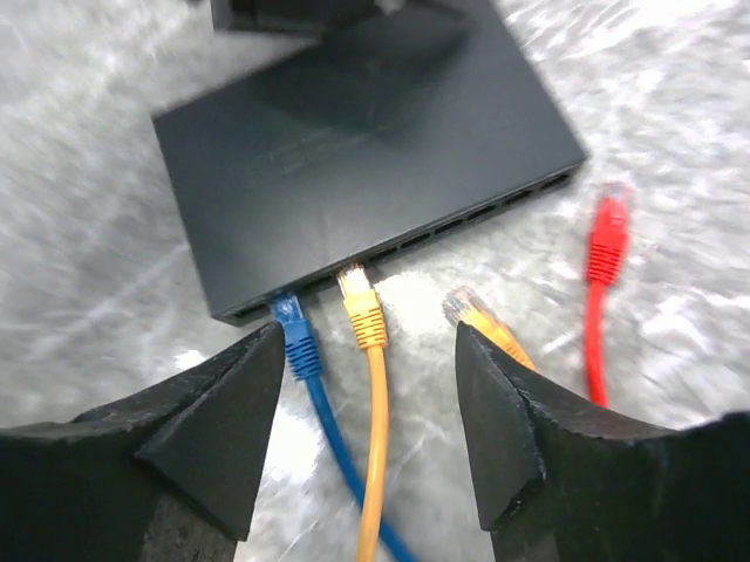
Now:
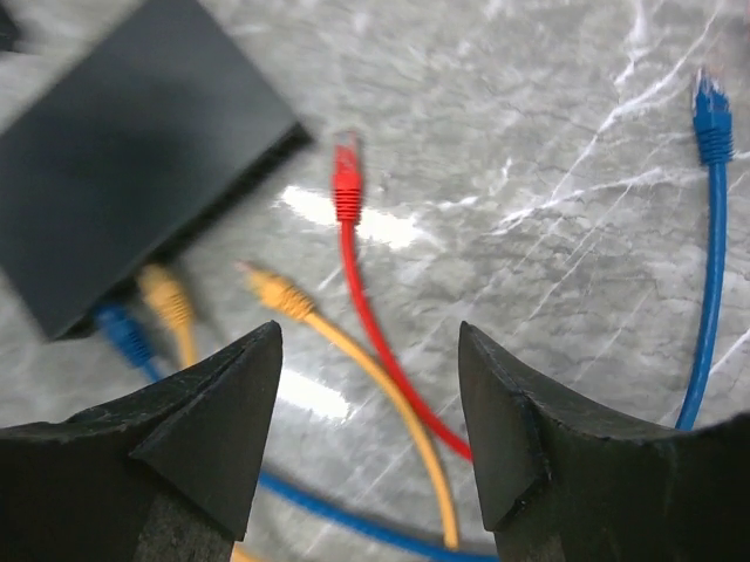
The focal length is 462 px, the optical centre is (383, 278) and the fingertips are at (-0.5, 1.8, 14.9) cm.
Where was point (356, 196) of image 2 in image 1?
[618, 258]
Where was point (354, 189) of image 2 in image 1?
[618, 250]
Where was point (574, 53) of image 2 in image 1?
out of view
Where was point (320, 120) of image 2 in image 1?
[582, 166]
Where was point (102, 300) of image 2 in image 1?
[287, 290]
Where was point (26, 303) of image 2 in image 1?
[196, 271]
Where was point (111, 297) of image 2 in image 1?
[296, 290]
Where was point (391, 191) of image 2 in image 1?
[654, 265]
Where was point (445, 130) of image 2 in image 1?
[731, 216]
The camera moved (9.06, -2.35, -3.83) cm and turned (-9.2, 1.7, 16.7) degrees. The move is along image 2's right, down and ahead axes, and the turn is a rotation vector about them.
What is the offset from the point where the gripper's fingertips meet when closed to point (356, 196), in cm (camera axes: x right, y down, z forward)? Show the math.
Same point in image 1: (618, 258)
Lens distortion: small
Without the rotation = (618, 258) rotated by (9.2, -1.7, -16.7) degrees = (582, 118)
Disparity in x = 582 - 356 = 226 px
Pixels from centre = 582 - 383 = 199 px
Depth = (focal length × move right - pixels from centre × move ahead) / disparity = (462 × 9.06 - 199 × (-3.83)) / 226 = (4185.72 - (-762.17)) / 226 = 4947.89 / 226 = 21.9 cm
Right of the camera = (x - centre x) × depth / focal length = (356 - 383) × 21.9 / 462 = -1.3 cm
Down from the camera = (y - centre y) × depth / focal length = (196 - 278) × 21.9 / 462 = -3.9 cm
Offset = (right, down, depth) - fingertips = (-1.3, -3.9, 21.9) - (-0.5, 1.8, 14.9) = (-0.8, -5.7, 7.0) cm
Between the fingers? no
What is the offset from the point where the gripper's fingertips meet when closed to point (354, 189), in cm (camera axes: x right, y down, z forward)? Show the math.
Same point in image 1: (618, 250)
Lens distortion: small
Without the rotation = (618, 250) rotated by (9.2, -1.7, -16.7) degrees = (580, 110)
Disparity in x = 580 - 354 = 226 px
Pixels from centre = 580 - 383 = 197 px
Depth = (focal length × move right - pixels from centre × move ahead) / disparity = (462 × 9.06 - 197 × (-3.83)) / 226 = (4185.72 - (-754.51)) / 226 = 4940.23 / 226 = 21.9 cm
Right of the camera = (x - centre x) × depth / focal length = (354 - 383) × 21.9 / 462 = -1.4 cm
Down from the camera = (y - centre y) × depth / focal length = (189 - 278) × 21.9 / 462 = -4.2 cm
Offset = (right, down, depth) - fingertips = (-1.4, -4.2, 21.9) - (-0.5, 1.8, 14.9) = (-0.9, -6.0, 7.0) cm
Between the fingers? no
